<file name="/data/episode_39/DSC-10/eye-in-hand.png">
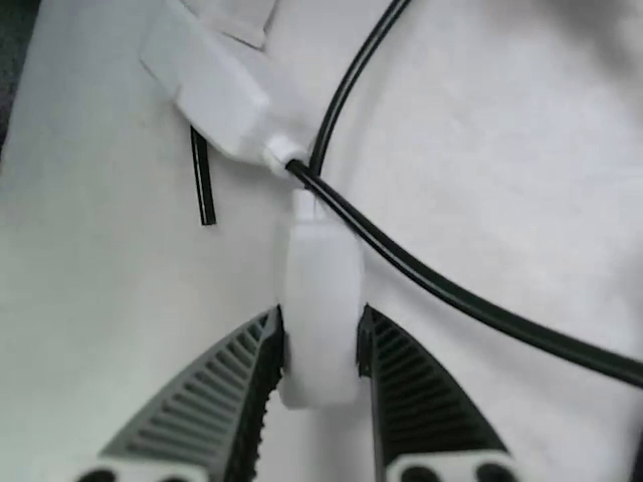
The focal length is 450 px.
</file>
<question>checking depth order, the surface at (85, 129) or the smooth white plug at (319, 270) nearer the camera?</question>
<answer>The smooth white plug at (319, 270) is nearer.</answer>
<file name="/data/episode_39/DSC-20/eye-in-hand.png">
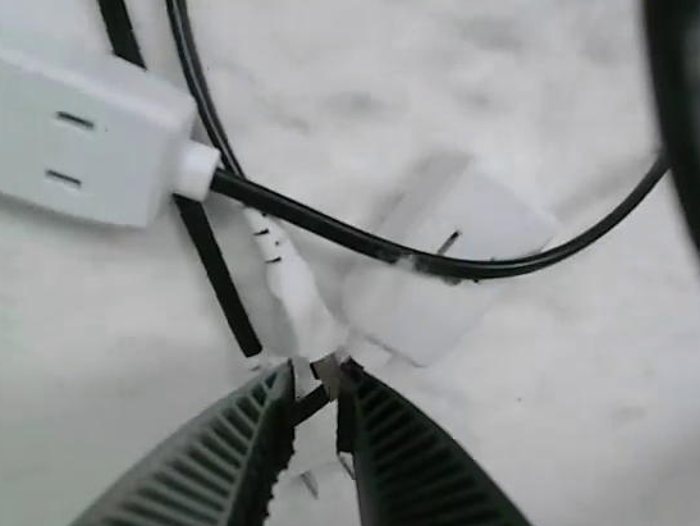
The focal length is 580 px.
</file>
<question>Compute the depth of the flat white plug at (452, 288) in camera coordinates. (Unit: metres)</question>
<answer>0.146m, roughly.</answer>
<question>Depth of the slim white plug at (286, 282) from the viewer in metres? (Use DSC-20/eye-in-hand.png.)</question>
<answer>Somewhere near 0.142m.</answer>
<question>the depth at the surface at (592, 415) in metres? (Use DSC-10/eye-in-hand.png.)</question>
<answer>That's 0.120m.</answer>
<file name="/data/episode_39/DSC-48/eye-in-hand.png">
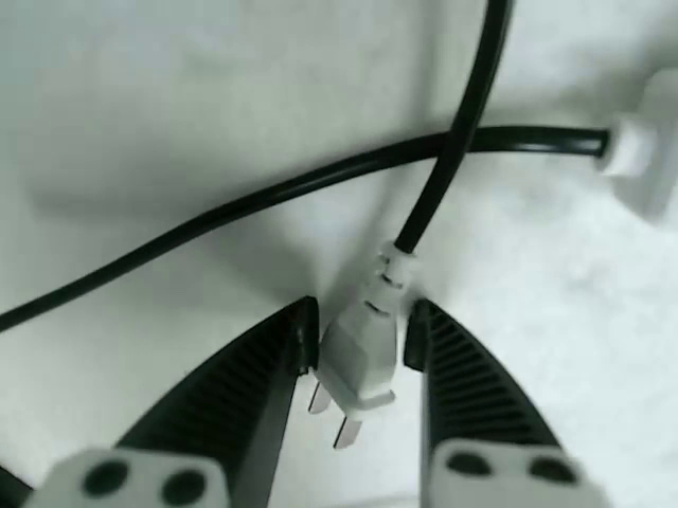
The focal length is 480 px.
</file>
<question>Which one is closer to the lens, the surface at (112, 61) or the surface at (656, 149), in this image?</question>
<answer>The surface at (656, 149) is closer to the camera.</answer>
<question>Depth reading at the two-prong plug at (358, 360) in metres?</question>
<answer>The depth is 0.120m.</answer>
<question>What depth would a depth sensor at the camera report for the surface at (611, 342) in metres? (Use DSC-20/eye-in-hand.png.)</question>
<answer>About 0.194m.</answer>
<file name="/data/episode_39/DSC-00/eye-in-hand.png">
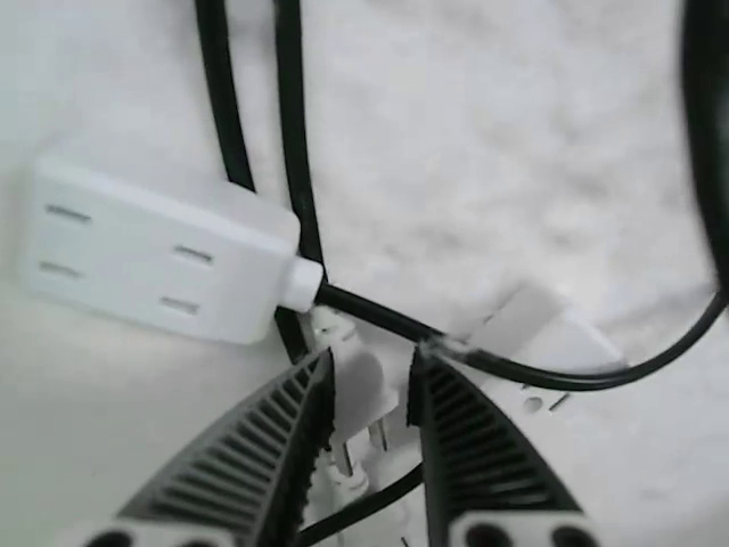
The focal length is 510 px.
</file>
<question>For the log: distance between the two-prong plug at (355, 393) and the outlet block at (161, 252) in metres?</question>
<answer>Looks like 0.065m.</answer>
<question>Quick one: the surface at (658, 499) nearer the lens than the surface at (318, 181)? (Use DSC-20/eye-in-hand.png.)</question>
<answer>No</answer>
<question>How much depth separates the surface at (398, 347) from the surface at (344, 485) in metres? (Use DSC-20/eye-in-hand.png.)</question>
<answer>Around 0.048m deeper.</answer>
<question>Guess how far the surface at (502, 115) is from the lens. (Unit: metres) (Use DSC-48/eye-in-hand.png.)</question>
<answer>0.107m, roughly.</answer>
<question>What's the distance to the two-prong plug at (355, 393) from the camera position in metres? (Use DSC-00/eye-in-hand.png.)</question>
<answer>It's 0.145m away.</answer>
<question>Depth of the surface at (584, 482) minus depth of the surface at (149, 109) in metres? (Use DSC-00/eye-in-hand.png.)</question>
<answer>0.070m.</answer>
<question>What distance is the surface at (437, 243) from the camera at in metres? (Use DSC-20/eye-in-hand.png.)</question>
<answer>The camera is 0.142m from the surface at (437, 243).</answer>
